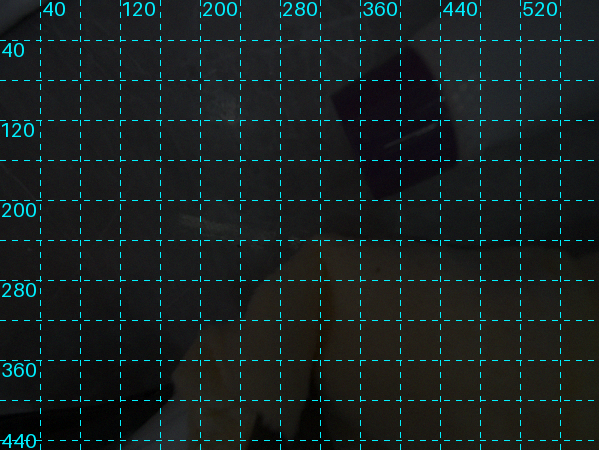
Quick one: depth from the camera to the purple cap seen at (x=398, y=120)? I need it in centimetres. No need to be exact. 6 centimeters
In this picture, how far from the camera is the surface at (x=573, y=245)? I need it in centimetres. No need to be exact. 8 centimeters
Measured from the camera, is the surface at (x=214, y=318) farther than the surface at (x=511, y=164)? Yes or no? Yes
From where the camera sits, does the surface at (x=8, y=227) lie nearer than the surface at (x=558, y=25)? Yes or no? No
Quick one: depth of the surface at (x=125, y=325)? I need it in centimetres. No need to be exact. 13 centimeters
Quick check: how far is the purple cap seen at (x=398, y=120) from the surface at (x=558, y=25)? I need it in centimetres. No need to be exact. 3 centimeters
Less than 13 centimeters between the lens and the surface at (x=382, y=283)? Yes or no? Yes
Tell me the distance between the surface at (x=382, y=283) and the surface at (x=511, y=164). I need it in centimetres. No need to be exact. 5 centimeters
